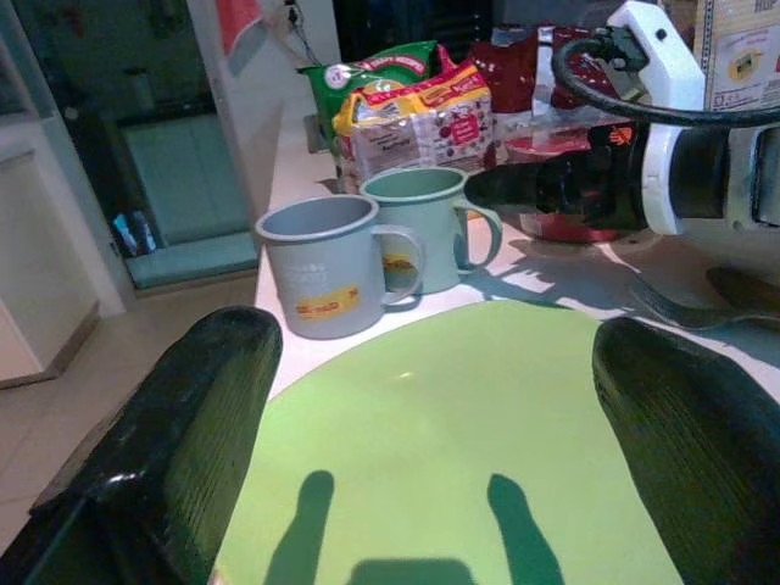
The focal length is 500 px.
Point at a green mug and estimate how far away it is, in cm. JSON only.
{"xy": [421, 200], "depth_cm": 34.4}
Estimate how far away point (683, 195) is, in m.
0.237
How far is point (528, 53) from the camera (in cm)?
46.4
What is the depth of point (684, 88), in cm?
23.2
